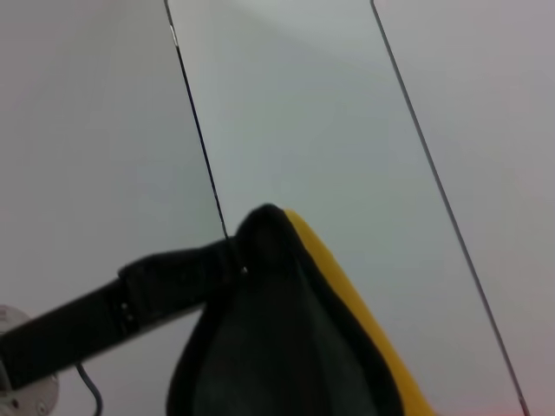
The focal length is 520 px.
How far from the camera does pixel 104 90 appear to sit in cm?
76.0

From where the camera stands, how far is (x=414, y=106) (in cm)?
51.8

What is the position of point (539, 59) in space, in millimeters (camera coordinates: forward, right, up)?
(428, 207, 121)

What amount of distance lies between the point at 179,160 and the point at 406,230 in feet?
1.290

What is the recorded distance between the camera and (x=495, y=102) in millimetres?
455

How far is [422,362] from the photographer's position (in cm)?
53.7

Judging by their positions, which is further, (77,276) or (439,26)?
(77,276)

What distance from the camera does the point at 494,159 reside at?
46.0cm

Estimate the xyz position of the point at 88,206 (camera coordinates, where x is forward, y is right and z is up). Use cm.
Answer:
(70.0, -25.9, 0.3)

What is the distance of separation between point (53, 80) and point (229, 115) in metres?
0.241

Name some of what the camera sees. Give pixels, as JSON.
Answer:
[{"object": "towel", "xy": [295, 347]}]

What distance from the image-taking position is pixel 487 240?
0.471 metres

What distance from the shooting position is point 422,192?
518 mm

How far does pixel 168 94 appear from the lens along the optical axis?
81.9 centimetres

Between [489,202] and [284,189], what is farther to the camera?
[284,189]

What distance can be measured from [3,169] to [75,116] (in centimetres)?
12.1

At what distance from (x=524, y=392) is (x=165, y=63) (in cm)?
66.7

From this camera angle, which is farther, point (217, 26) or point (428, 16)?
point (217, 26)
